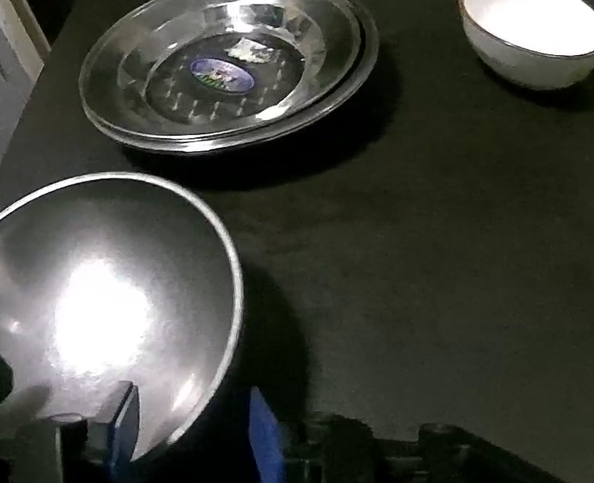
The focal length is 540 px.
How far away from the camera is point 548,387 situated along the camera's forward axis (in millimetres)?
193

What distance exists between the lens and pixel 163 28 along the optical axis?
0.328m

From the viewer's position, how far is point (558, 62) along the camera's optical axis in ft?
0.831

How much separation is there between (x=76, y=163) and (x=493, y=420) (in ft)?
0.834

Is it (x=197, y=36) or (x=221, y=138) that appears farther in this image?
(x=197, y=36)

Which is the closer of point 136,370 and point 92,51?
point 136,370

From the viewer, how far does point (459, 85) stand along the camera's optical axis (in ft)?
0.980

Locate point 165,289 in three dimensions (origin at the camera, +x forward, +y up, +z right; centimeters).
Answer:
(18.8, -1.7, -4.6)

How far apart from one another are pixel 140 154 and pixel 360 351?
0.165 metres

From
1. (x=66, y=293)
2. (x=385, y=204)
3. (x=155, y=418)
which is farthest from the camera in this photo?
(x=385, y=204)

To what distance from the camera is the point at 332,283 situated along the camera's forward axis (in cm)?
23.1

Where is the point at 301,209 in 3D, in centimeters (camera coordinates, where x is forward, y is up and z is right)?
(25.6, 1.5, 0.2)

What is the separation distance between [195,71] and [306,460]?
0.272 metres

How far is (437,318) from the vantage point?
216 mm

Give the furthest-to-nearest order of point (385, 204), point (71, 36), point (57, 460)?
point (71, 36) → point (385, 204) → point (57, 460)

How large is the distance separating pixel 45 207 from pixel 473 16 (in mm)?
254

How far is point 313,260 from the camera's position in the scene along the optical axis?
0.783ft

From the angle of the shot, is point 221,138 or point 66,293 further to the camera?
point 221,138

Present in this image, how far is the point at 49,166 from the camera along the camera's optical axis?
0.297 meters

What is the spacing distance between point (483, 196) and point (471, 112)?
0.060m

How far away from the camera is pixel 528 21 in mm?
290

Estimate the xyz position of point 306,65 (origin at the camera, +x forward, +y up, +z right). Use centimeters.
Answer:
(30.2, 10.0, 0.8)

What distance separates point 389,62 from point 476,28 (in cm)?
6.4
